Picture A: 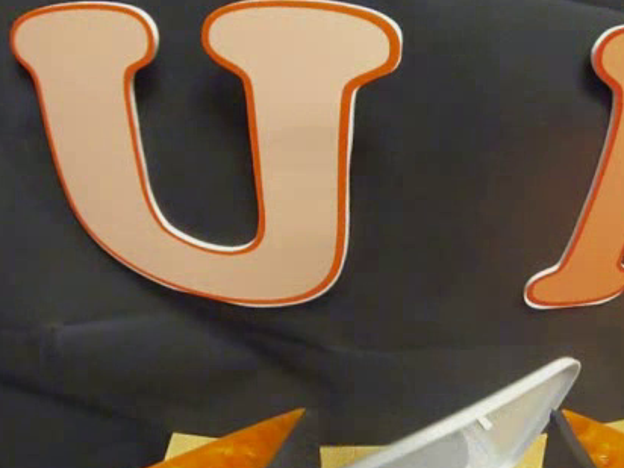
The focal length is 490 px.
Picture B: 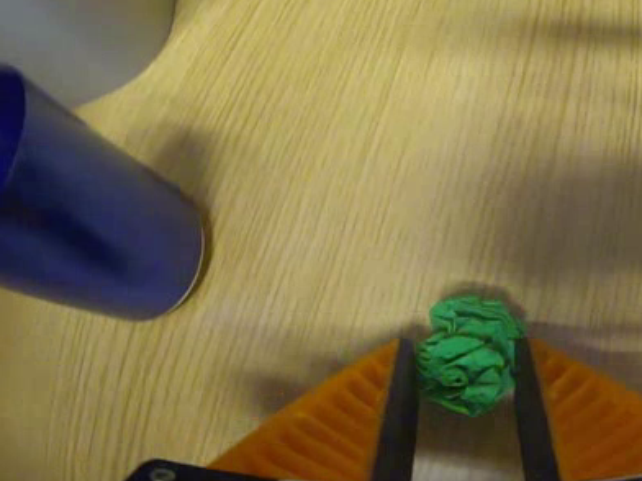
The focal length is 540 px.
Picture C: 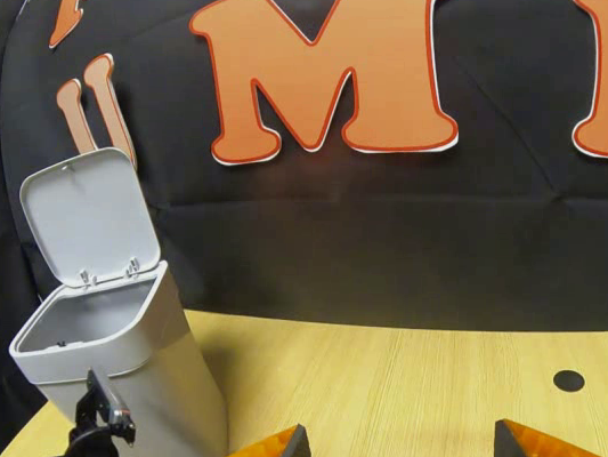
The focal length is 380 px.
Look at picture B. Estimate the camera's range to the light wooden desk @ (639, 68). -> About 17.8 centimeters.
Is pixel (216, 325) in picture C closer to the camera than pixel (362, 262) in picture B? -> No.
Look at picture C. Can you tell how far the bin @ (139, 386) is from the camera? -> About 32.7 centimeters.
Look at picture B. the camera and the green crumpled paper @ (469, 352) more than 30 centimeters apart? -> No.
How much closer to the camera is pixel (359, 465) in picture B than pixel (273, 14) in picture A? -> 16.5 centimeters.
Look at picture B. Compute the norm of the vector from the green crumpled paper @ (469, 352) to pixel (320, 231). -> About 8.0 centimeters.
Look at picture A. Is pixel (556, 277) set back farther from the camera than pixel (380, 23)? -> Yes.
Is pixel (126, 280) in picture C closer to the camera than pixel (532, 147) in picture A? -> No.
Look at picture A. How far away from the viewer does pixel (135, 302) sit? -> About 43.7 centimeters.
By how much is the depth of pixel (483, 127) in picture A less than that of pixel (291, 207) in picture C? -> 24.9 centimeters.
